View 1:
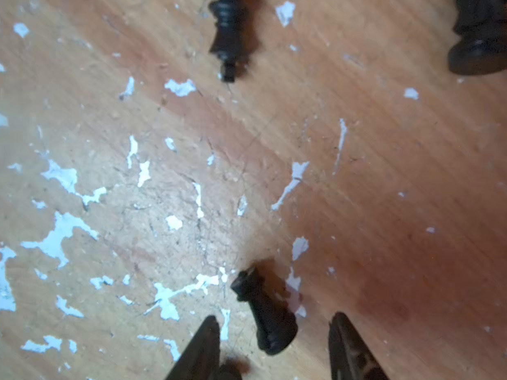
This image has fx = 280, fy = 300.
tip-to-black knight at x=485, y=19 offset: Right by 6.0 centimeters, up by 8.9 centimeters, forward by 2.8 centimeters.
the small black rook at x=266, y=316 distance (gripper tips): 1.0 centimeters.
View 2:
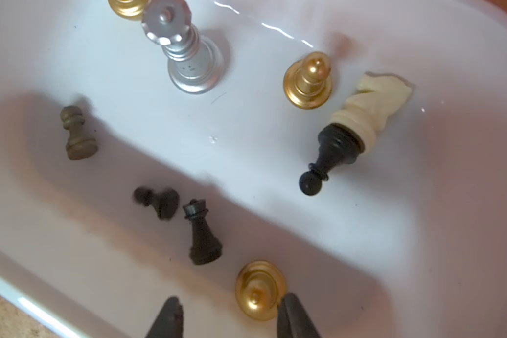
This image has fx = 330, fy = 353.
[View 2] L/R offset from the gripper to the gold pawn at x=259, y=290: Right by 1.2 centimeters.
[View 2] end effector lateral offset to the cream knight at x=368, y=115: Right by 6.5 centimeters.
